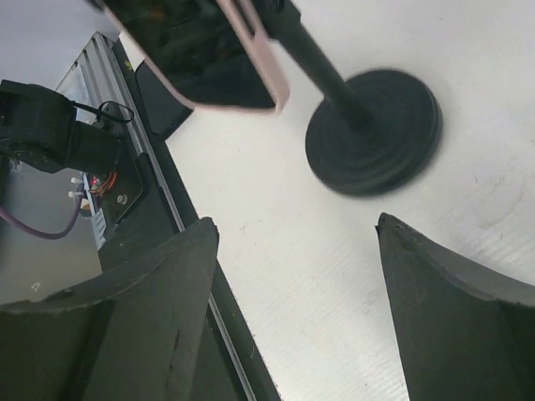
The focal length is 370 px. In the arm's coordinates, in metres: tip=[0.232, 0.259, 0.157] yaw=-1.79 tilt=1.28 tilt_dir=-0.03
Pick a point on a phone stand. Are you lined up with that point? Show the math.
Phone stand: at (373, 133)
Where the gripper would land, going straight down: (407, 261)
Error right in the picture ≈ -0.011 m
Error up in the picture ≈ 0.099 m
Picture right, in the arm's axes = (cos(yaw), sin(yaw)) = (cos(-1.79), sin(-1.79)) = (-0.217, -0.976)
Picture up, in the arm's axes = (-sin(yaw), cos(yaw)) = (0.976, -0.217)
Move = error right * picture right + error up * picture up = -0.011 * (-0.217, -0.976) + 0.099 * (0.976, -0.217) = (0.099, -0.011) m
Target = tip + move = (0.232, 0.259) + (0.099, -0.011) = (0.331, 0.248) m
Distance to move = sqrt(0.099^2 + (-0.011)^2) = 0.100 m
Lined up (within 0.02 m)? 0.100 >= 0.02, so no
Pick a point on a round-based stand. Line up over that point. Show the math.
Round-based stand: at (365, 161)
Where the gripper would land, going straight down: (407, 261)
Error right in the picture ≈ -0.020 m
Error up in the picture ≈ 0.077 m
Picture right, in the arm's axes = (cos(yaw), sin(yaw)) = (cos(-1.79), sin(-1.79)) = (-0.217, -0.976)
Picture up, in the arm's axes = (-sin(yaw), cos(yaw)) = (0.976, -0.217)
Move = error right * picture right + error up * picture up = -0.020 * (-0.217, -0.976) + 0.077 * (0.976, -0.217) = (0.079, 0.003) m
Target = tip + move = (0.232, 0.259) + (0.079, 0.003) = (0.311, 0.262) m
Distance to move = sqrt(0.079^2 + 0.003^2) = 0.079 m
Lined up before the move (within 0.02 m)? 0.079 >= 0.02, so no
